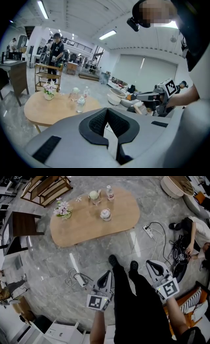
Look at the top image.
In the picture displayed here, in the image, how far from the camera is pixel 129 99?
1901mm

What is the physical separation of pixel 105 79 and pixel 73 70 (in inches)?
89.78

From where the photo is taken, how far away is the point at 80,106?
431mm

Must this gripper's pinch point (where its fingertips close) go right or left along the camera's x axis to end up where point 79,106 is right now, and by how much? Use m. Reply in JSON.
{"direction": "left", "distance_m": 0.270}

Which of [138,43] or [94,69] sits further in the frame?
[94,69]

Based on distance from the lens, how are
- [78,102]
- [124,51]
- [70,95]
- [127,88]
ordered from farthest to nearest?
[124,51]
[127,88]
[70,95]
[78,102]

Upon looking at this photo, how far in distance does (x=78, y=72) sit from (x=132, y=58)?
3833mm

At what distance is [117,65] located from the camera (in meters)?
3.446

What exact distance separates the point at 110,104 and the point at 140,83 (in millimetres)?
1946

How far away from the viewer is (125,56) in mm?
3025

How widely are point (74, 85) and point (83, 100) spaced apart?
5.715 ft

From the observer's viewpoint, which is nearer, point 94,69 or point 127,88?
point 127,88

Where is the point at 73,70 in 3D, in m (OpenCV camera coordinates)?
(-2.167, -0.833, 2.828)

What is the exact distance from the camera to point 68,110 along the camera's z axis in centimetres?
42.2

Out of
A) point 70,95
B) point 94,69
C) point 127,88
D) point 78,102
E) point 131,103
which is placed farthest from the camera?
point 94,69

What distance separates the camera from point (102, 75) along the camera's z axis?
3.520m

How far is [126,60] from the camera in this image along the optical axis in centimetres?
296.4

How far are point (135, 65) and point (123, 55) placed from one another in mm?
1179

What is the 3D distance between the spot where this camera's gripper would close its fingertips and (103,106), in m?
1.385

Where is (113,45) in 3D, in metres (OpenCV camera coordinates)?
(0.527, -2.691, 3.018)

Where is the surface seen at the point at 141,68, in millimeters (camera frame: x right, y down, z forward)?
(1916, -795, 2281)

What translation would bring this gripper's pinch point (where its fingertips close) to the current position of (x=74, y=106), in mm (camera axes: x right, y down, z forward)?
(-397, 223, 402)

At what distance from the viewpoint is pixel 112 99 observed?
60.76 inches

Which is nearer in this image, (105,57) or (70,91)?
(70,91)

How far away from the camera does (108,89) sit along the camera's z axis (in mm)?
2870

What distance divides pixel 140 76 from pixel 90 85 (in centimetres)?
268.7

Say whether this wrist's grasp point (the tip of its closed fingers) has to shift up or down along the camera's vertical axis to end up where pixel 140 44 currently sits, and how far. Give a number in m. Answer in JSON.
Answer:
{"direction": "up", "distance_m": 1.984}
